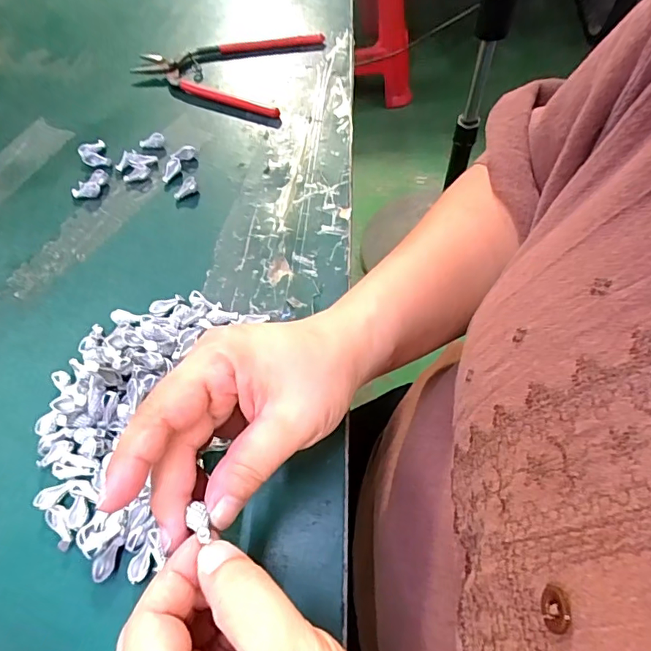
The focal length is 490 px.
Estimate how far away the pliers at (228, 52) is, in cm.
43.9
